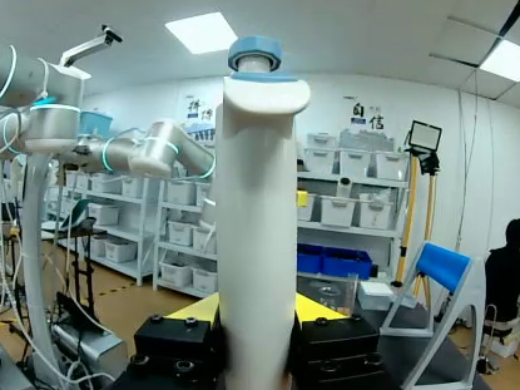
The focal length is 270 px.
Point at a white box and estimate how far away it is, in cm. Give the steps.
Position in the image: (337, 210)
Edges: (320, 210), (353, 213)
Apparent span = √((353 − 320)² + (213 − 210)²) = 33 px
Real span ≈ 26.8 cm
Distance from the camera = focal length × real span ÷ apparent span = 270 × 26.8 ÷ 33 = 219.3 cm
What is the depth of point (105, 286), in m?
2.38
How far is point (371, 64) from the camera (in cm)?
235.4
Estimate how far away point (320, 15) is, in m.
1.77
